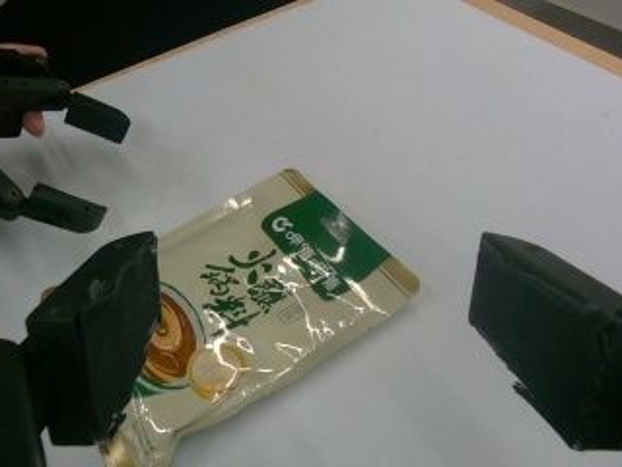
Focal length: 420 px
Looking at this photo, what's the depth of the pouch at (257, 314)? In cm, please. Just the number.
23.3

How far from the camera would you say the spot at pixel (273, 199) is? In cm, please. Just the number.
28.8

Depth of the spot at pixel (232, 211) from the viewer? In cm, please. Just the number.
28.3

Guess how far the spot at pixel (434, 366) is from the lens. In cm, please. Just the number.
23.1

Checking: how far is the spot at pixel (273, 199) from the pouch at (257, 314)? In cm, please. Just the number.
8.8

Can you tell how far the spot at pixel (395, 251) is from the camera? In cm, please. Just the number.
27.2

